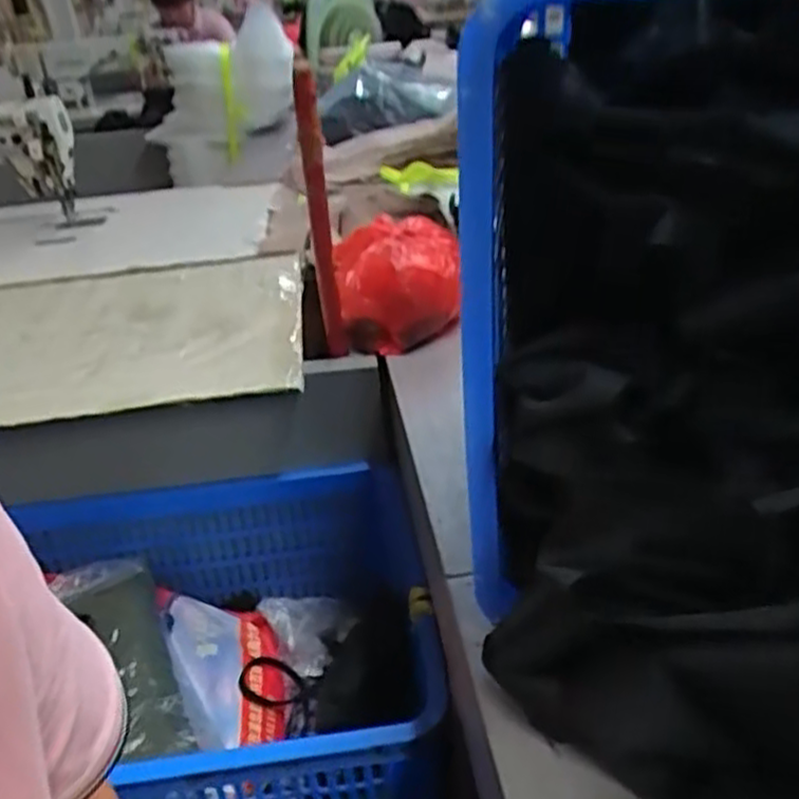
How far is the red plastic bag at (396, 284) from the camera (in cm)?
99.8
